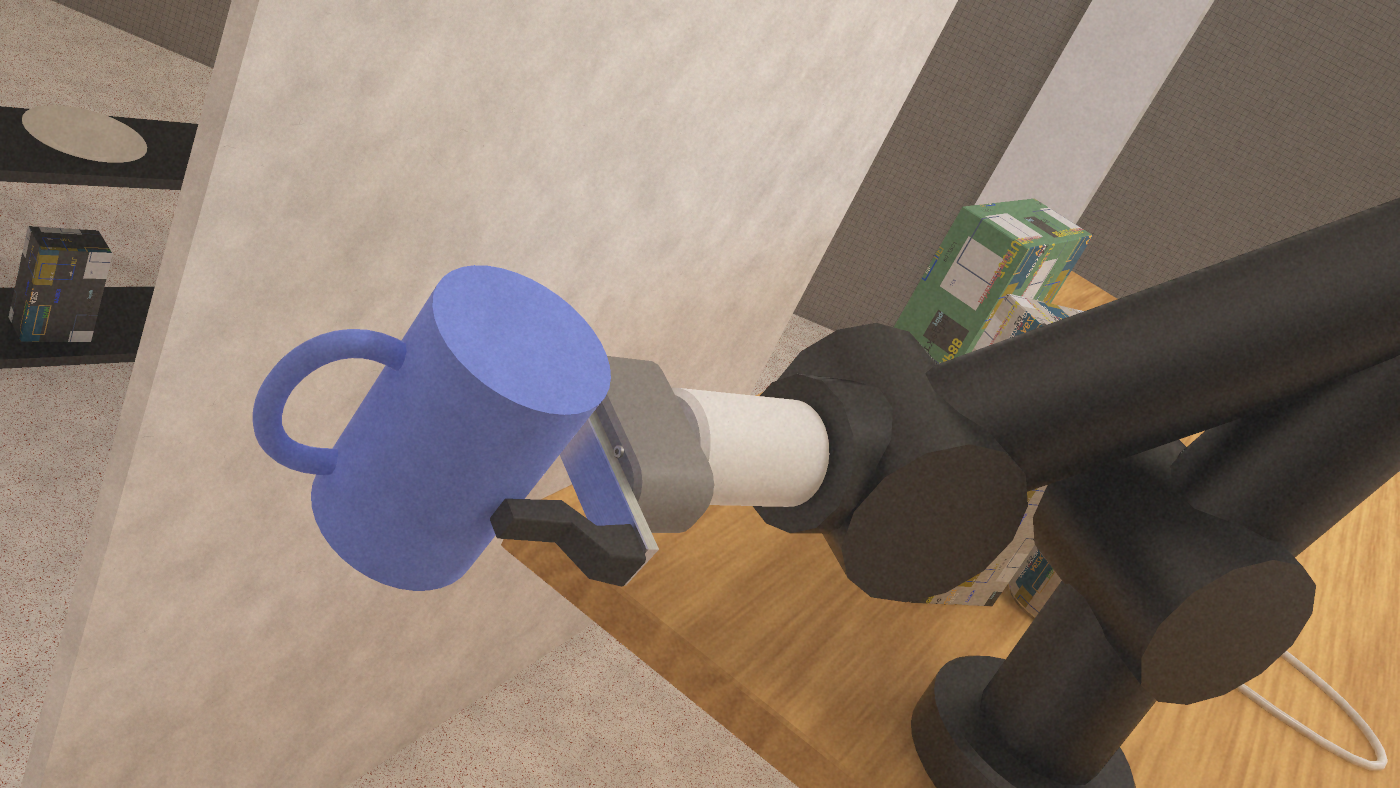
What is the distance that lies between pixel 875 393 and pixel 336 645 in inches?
35.23

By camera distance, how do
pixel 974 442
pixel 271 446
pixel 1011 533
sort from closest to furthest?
1. pixel 271 446
2. pixel 974 442
3. pixel 1011 533

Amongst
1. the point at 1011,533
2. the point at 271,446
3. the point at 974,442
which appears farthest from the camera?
the point at 1011,533

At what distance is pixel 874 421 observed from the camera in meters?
0.593

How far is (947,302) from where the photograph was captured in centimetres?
97.3

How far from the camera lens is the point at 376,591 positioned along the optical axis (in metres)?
1.342

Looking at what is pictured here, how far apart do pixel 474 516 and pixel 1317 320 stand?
0.387m

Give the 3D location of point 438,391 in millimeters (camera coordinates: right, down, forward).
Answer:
(-87, -1, 435)

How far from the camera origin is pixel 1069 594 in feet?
2.214

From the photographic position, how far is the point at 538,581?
173.0cm

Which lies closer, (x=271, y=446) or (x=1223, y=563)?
(x=271, y=446)

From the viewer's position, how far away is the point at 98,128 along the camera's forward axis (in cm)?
198.1

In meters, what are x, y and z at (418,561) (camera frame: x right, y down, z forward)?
(-0.103, 0.061, 0.478)

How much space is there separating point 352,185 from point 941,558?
51.7cm

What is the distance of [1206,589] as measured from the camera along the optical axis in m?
0.600

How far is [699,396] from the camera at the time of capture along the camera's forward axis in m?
0.547

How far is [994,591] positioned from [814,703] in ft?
0.702

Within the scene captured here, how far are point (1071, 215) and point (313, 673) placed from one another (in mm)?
2339

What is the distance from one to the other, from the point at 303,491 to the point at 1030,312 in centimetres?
63.6

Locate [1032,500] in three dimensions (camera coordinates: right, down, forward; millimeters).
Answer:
(212, 68, 834)

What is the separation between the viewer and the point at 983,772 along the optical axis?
2.219 ft
